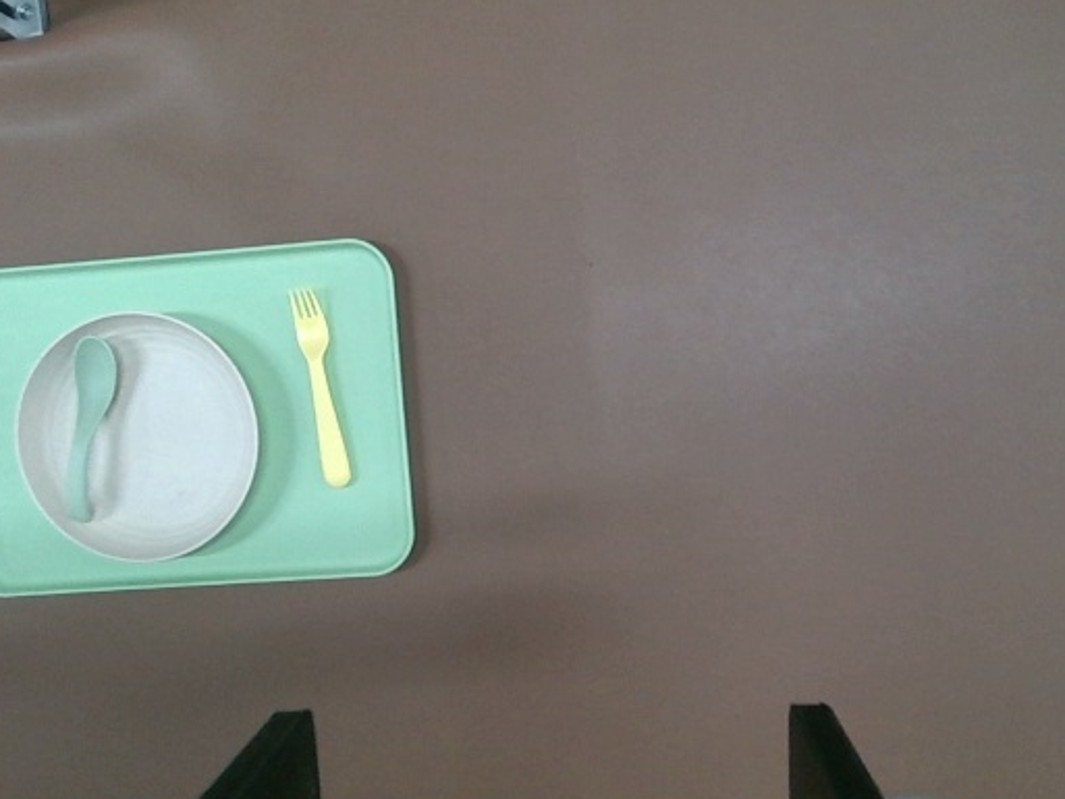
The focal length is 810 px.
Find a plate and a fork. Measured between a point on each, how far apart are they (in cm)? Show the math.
Plate: pixel (175, 445), depth ≈ 64.6 cm
Fork: pixel (308, 318), depth ≈ 63.5 cm
Gap in the image plane ≈ 15.1 cm
Depth gap = 64.6 − 63.5 = 1.1 cm
Total distance = √(gap in the image plane² + depth gap²) = √(15.1² + 1.1²) = 15.1 cm
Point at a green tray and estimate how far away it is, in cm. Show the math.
Pixel: (299, 528)
Edges: (161, 256), (188, 583)
Span in pixels = √((188 − 161)² + (583 − 256)²) = 328 px
Actual span ≈ 26.6 cm
Depth = focal length × actual span ÷ span in pixels = 810 × 26.6 ÷ 328 = 65.7 cm
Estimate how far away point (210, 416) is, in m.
0.643
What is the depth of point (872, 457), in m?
0.616
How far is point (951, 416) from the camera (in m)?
0.611
